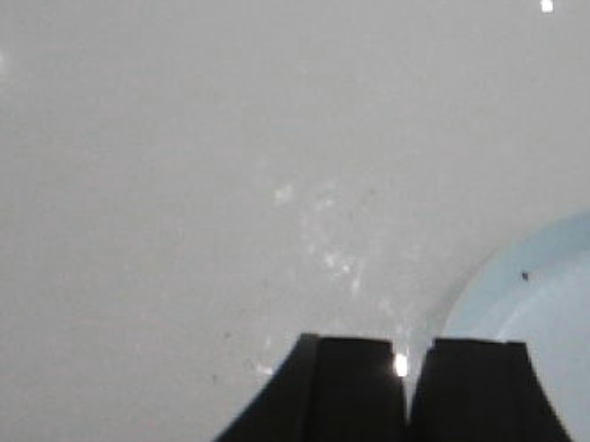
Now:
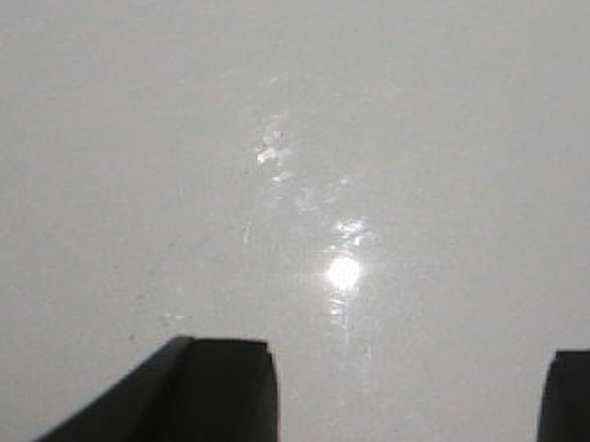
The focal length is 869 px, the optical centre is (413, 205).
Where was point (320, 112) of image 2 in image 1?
[433, 161]
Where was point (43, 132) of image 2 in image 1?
[141, 159]
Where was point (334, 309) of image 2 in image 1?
hidden
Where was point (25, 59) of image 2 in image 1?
[131, 88]
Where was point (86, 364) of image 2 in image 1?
[161, 405]
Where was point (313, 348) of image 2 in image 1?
hidden
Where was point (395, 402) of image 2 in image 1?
out of view
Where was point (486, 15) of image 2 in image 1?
out of view
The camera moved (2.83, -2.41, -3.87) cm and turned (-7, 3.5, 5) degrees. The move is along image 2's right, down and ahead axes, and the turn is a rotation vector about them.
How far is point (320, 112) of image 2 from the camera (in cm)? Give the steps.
Same point in image 1: (433, 161)
Lens distortion: small
Corrected for the turn = (433, 161) rotated by (7, -3.5, -5) degrees = (371, 54)
Parallax in y = 54 - 112 = -58 px
Pixels from centre = 54 - 205 = -151 px
Depth = (focal length × move down - pixels from centre × move ahead) / parallax = (869 × (-2.41) - (-151) × (-3.87)) / (-58) = (-2094.29 - 584.37) / (-58) = -2678.66 / (-58) = 46.2 cm
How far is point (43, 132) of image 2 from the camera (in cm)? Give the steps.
Same point in image 1: (141, 159)
Lens distortion: small
Corrected for the turn = (141, 159) rotated by (7, -3.5, -5) degrees = (70, 76)
Parallax in y = 76 - 132 = -56 px
Pixels from centre = 76 - 205 = -129 px
Depth = (focal length × move down - pixels from centre × move ahead) / parallax = (869 × (-2.41) - (-129) × (-3.87)) / (-56) = (-2094.29 - 499.23) / (-56) = -2593.52 / (-56) = 46.3 cm
